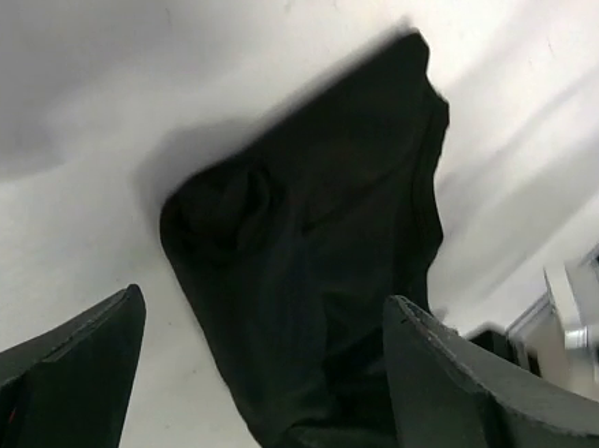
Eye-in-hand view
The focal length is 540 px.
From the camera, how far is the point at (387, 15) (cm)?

23.5

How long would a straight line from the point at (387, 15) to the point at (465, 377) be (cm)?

18.7

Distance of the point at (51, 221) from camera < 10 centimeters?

No

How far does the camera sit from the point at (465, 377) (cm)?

8.8

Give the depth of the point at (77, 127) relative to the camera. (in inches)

6.8

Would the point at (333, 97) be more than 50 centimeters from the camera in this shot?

No

